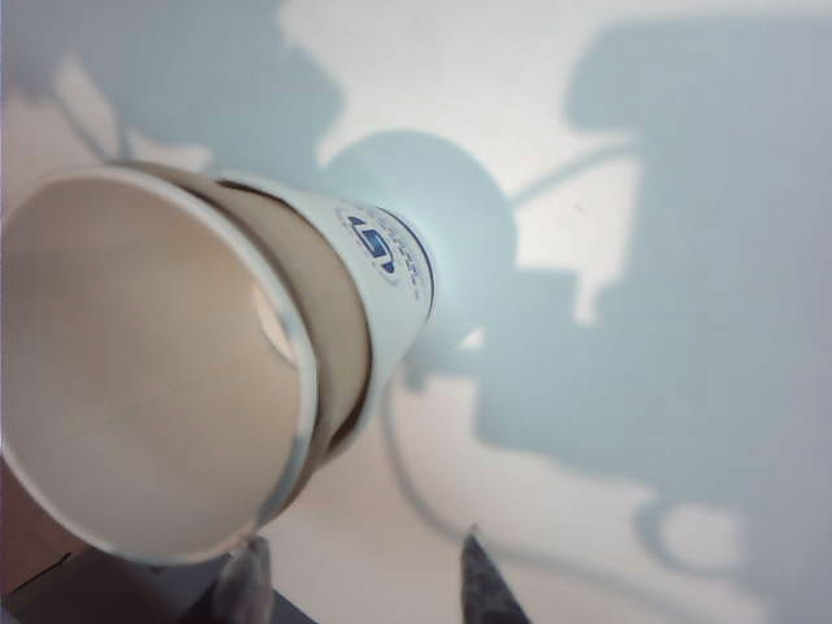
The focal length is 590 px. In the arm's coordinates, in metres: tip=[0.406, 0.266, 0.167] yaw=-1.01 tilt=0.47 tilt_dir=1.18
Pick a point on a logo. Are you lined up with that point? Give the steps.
Logo: pixel (368, 234)
Going straight down, the gripper lands at: (498, 363)
Gap right in the picture ~ -0.022 m
Gap up in the picture ~ 0.047 m
Picture right, in the arm's axes = (cos(yaw), sin(yaw)) = (cos(-1.01), sin(-1.01)) = (0.532, -0.847)
Picture up, in the arm's axes = (-sin(yaw), cos(yaw)) = (0.847, 0.532)
Move = gap right * picture right + gap up * picture up = -0.022 * (0.532, -0.847) + 0.047 * (0.847, 0.532) = (0.028, 0.044) m
Target = tip + move = (0.406, 0.266) + (0.028, 0.044) = (0.434, 0.310) m
Distance to move = sqrt(0.028**2 + 0.044**2) = 0.052 m
Lined up (within 0.02 m)? 0.052 >= 0.02, so no
